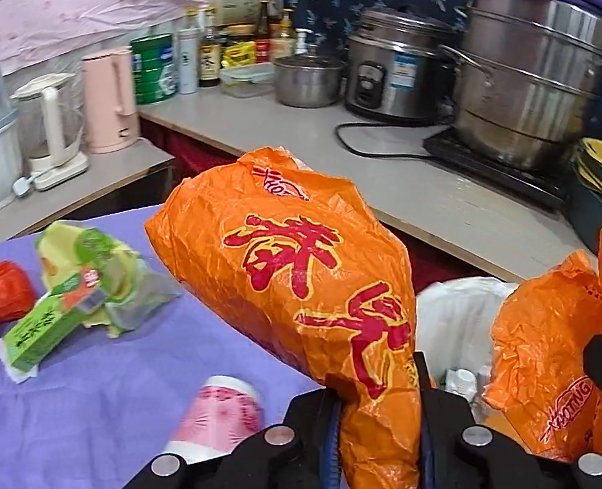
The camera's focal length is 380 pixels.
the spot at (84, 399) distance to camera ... 12.1 in
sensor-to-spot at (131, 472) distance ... 10.1 in
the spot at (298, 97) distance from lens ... 34.8 in
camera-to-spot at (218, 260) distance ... 4.5 in
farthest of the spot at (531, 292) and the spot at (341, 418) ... The spot at (531, 292)
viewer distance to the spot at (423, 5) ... 33.4 in
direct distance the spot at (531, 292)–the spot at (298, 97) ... 32.8 in
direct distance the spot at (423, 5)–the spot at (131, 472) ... 44.3 in
